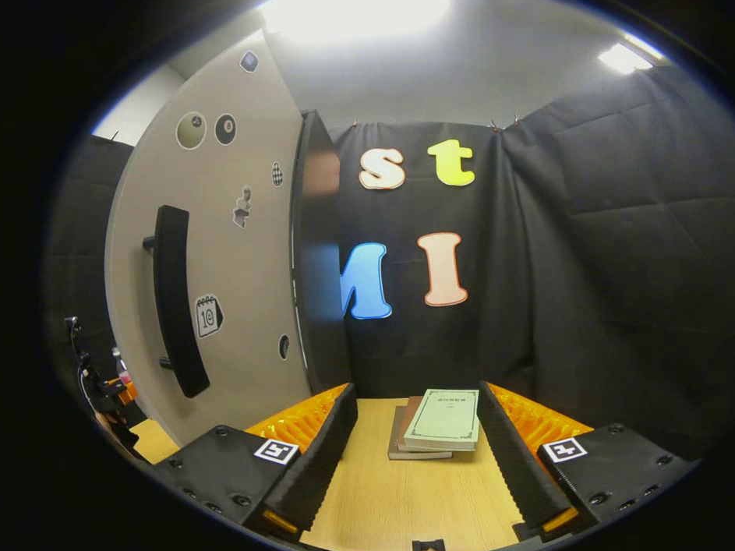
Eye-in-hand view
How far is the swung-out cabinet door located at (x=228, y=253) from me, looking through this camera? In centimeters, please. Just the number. 24.6
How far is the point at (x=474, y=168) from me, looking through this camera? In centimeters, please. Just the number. 87.0
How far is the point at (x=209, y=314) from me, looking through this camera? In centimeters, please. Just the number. 20.3
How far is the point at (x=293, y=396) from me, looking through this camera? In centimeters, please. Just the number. 34.8
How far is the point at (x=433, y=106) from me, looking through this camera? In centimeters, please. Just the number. 95.9
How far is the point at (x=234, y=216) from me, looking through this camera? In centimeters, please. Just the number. 25.5
